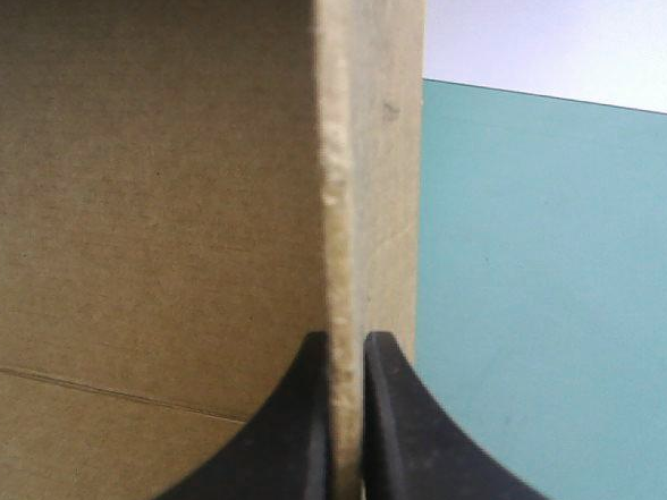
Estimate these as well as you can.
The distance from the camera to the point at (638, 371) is 18.5 in.
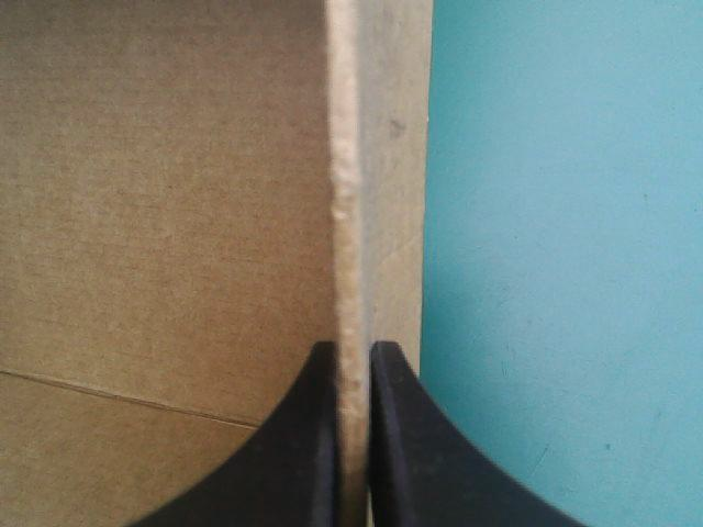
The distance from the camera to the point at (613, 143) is 15.4 in.
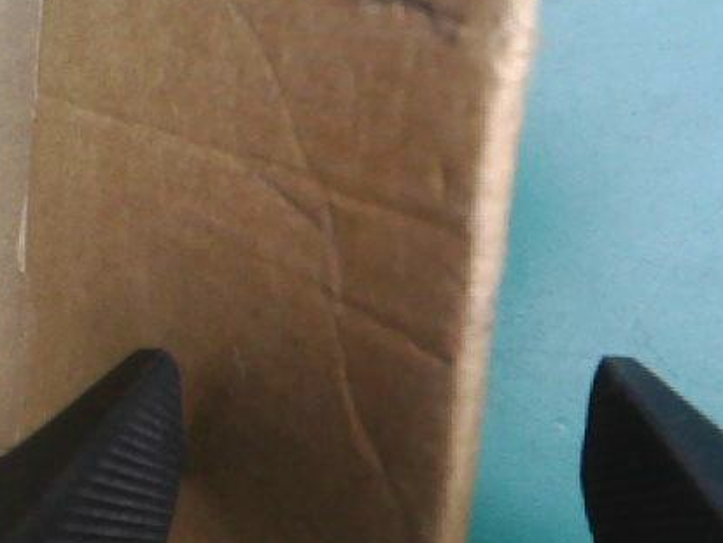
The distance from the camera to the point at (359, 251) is 3.9 in.
